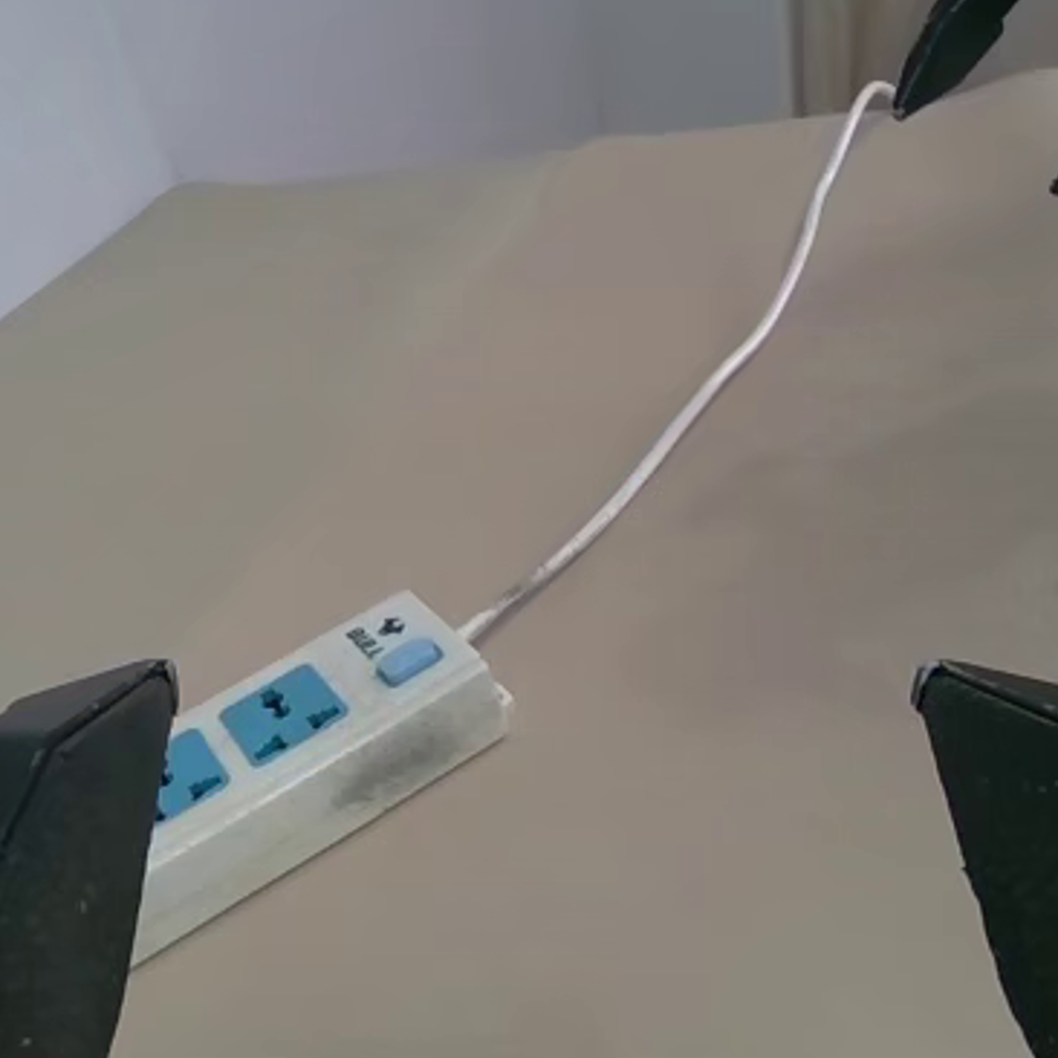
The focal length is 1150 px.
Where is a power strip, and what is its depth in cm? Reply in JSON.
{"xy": [380, 706], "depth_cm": 34.0}
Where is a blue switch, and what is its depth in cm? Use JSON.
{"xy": [411, 657], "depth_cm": 34.8}
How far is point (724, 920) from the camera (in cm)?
28.8
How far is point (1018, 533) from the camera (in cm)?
37.1
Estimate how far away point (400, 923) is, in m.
0.312
